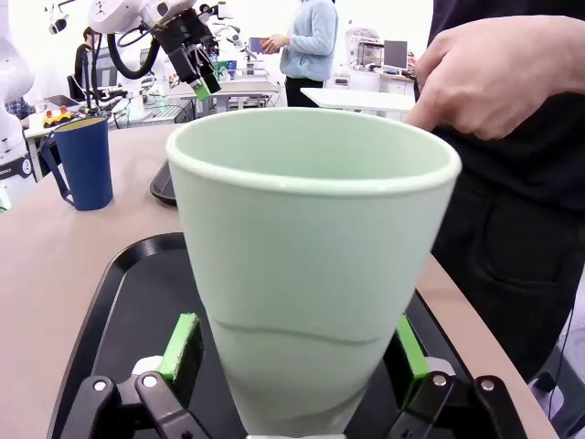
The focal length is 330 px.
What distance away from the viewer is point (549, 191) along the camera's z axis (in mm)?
260

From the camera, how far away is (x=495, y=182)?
30.2 centimetres

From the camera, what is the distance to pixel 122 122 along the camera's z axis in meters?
1.507

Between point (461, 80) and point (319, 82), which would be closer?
point (461, 80)

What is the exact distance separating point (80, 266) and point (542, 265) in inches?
19.47

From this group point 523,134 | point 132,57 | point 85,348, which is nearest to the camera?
point 85,348

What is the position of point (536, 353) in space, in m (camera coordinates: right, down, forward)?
(0.322, 0.168, 0.331)

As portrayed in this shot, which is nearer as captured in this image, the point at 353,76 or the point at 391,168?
the point at 391,168

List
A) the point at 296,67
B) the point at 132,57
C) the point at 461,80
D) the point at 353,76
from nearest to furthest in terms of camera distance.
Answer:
the point at 461,80
the point at 132,57
the point at 296,67
the point at 353,76

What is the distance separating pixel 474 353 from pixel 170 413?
0.224 metres

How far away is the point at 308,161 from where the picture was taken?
136 mm

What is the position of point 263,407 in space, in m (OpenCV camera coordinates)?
(-0.011, 0.068, 0.112)

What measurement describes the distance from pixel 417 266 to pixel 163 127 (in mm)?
862

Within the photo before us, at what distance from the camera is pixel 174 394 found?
0.262 feet

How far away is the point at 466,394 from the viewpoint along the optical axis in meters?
0.083

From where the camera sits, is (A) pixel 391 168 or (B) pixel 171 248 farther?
(B) pixel 171 248

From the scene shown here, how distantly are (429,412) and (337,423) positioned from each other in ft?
0.214

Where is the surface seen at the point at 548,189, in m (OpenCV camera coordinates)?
(0.257, -0.038, 0.260)

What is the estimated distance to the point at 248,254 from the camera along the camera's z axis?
7.0 centimetres

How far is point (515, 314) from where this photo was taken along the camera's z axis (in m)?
0.319

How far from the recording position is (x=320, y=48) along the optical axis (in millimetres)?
1767

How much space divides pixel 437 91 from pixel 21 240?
48.1cm

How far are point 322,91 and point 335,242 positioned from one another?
165.7 centimetres
